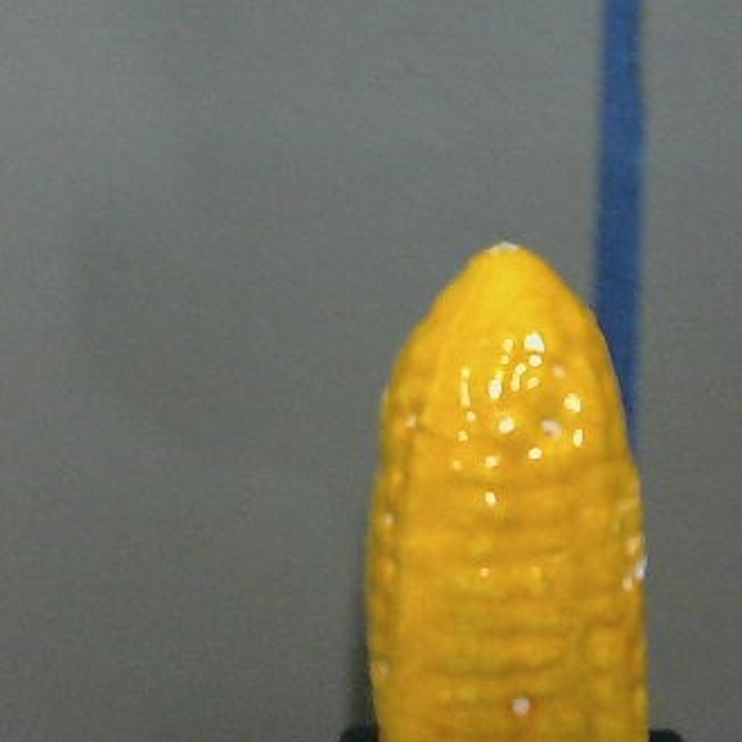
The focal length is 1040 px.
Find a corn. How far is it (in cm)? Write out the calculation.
Position in the image: (509, 525)
Endpoints: (372, 507), (641, 507)
Span in pixels = 641 − 372 = 269 px
Physical span ≈ 3.6 cm
Depth = focal length × physical span ÷ span in pixels = 1040 × 3.6 ÷ 269 = 13.9 cm
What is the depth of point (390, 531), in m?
0.139
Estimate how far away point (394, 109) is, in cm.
22.9
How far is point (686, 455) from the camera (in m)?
0.223
